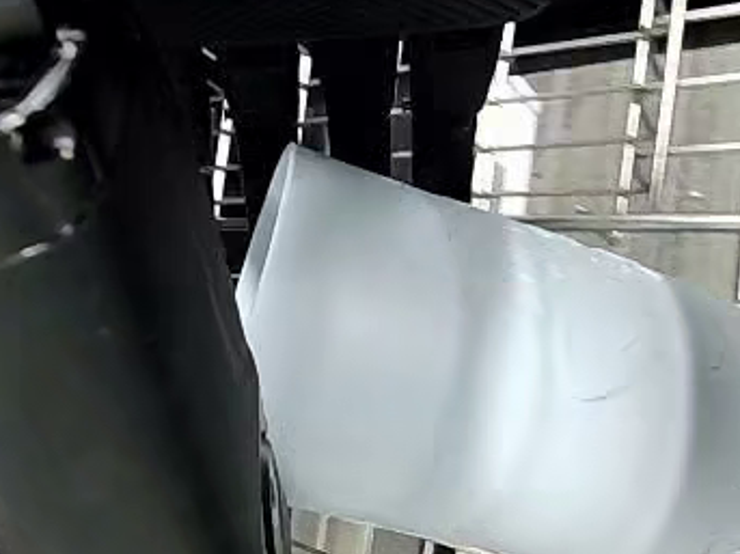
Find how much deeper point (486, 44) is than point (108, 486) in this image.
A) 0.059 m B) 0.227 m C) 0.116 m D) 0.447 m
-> A) 0.059 m
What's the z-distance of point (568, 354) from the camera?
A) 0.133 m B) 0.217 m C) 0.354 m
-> A) 0.133 m
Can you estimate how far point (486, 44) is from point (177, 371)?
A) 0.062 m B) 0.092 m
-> B) 0.092 m
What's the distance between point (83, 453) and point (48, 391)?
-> 0.009 m
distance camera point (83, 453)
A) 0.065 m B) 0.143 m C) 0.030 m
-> A) 0.065 m
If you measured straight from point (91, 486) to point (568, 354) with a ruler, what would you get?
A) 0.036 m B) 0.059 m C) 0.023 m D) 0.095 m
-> D) 0.095 m
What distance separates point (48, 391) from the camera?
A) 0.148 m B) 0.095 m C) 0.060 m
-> C) 0.060 m
